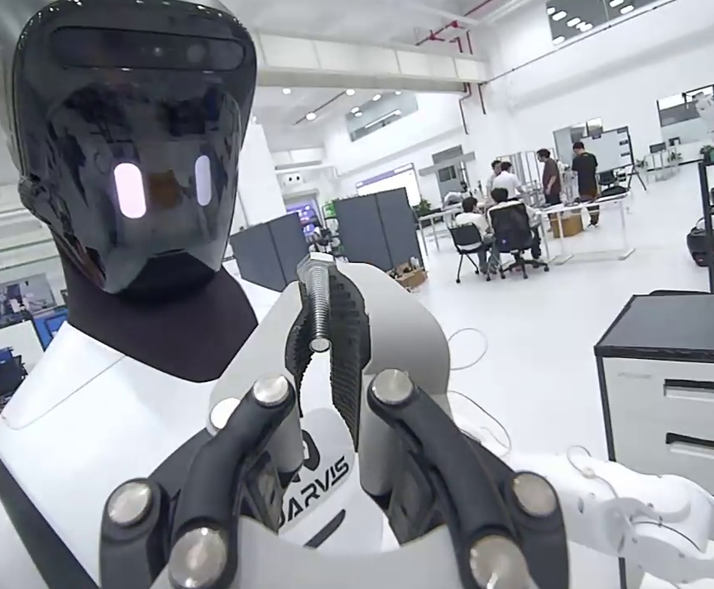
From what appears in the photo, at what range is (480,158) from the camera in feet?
22.69

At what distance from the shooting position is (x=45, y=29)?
18.5cm

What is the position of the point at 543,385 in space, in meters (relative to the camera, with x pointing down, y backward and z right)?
(0.604, -2.561, 1.190)

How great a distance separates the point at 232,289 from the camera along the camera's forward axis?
35.8cm

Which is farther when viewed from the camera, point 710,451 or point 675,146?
point 675,146

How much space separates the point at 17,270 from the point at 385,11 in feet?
19.82

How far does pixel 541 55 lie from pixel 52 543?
7.79 m

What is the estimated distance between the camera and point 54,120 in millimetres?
213

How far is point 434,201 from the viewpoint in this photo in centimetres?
656.5

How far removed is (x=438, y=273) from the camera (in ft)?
18.14

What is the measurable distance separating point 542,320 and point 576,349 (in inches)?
26.73

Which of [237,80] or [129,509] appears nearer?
[129,509]

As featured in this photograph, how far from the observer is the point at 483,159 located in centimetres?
688.2

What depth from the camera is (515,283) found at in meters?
4.73

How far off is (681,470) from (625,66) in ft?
21.90

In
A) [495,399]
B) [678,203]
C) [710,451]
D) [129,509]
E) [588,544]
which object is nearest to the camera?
[129,509]

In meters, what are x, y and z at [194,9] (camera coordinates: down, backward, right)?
(-0.166, -0.224, -0.096)

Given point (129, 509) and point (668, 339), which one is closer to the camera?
point (129, 509)

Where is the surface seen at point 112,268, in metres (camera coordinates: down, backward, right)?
(-0.018, -0.282, -0.179)

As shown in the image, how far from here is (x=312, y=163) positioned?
21.042 feet

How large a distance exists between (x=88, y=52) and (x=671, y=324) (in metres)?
1.02

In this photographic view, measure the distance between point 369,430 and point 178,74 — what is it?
0.25 metres

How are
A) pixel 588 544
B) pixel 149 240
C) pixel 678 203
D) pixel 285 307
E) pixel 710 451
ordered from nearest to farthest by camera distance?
1. pixel 285 307
2. pixel 149 240
3. pixel 588 544
4. pixel 710 451
5. pixel 678 203
